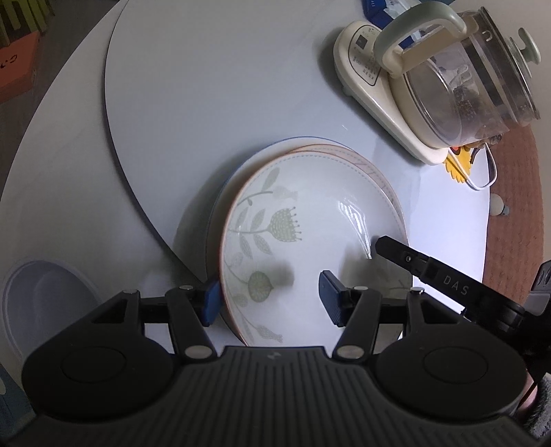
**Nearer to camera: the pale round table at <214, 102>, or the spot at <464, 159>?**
The pale round table at <214, 102>

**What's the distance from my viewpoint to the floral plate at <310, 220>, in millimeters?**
Roughly 199 millimeters

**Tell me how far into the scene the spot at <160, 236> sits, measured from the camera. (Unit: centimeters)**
Roughly 21.6 centimeters

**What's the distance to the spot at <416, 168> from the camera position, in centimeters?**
Roughly 33.4 centimeters

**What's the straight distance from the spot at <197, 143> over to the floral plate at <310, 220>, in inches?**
Roughly 4.7 inches

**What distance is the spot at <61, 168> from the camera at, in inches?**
Roughly 7.1 inches

